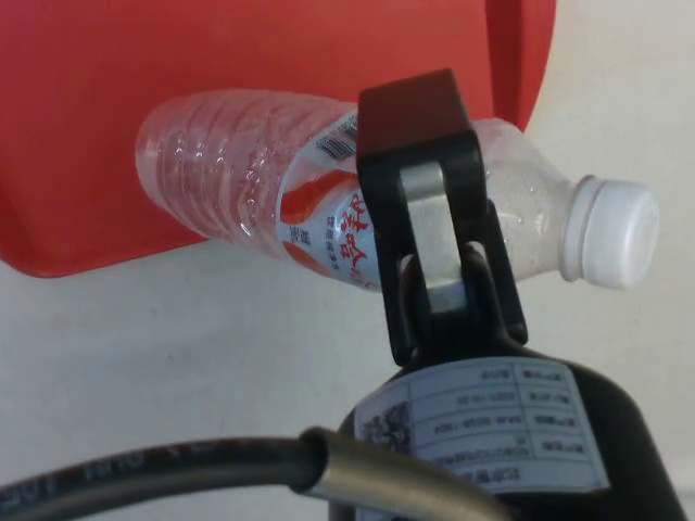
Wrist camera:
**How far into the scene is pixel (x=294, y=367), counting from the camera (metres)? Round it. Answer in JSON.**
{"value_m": 0.54}

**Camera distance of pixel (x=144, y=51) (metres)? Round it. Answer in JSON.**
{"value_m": 0.39}

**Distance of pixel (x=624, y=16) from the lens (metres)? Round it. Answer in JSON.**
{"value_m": 0.43}

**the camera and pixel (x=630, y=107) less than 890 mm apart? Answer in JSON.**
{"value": true}

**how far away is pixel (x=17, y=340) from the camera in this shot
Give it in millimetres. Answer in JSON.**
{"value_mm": 484}

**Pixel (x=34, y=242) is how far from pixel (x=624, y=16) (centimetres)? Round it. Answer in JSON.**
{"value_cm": 41}

